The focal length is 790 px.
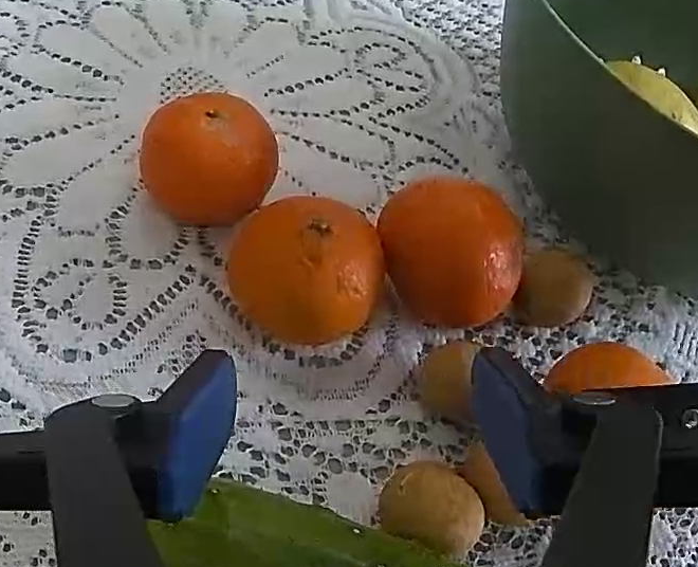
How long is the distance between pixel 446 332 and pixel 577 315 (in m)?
0.044

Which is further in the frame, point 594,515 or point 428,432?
point 428,432

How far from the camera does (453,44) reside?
355mm

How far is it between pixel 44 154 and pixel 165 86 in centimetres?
5.7

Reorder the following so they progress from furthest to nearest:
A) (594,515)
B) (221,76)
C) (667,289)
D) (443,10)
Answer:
(443,10)
(221,76)
(667,289)
(594,515)

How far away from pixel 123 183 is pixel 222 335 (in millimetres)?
66

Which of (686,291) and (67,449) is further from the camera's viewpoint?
(686,291)

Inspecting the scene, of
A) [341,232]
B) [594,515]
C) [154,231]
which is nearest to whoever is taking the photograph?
[594,515]

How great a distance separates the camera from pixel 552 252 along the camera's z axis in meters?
0.252

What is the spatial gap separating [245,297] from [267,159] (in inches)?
1.84

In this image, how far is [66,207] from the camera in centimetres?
24.2

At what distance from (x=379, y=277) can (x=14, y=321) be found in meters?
0.106

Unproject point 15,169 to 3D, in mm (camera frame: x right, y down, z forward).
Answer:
(-111, -35, 245)

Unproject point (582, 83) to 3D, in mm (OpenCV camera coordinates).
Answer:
(71, -60, 227)

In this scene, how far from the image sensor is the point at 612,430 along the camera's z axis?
9.6cm

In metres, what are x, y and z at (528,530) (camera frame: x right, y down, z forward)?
(0.050, 0.071, 0.212)

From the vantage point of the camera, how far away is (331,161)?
0.285 m

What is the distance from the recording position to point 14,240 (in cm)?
22.9

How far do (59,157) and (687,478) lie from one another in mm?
224

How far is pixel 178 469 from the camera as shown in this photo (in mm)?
104

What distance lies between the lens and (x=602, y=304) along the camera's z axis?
27.4 centimetres

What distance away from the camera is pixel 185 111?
23.1 centimetres

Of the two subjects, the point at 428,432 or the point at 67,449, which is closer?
the point at 67,449
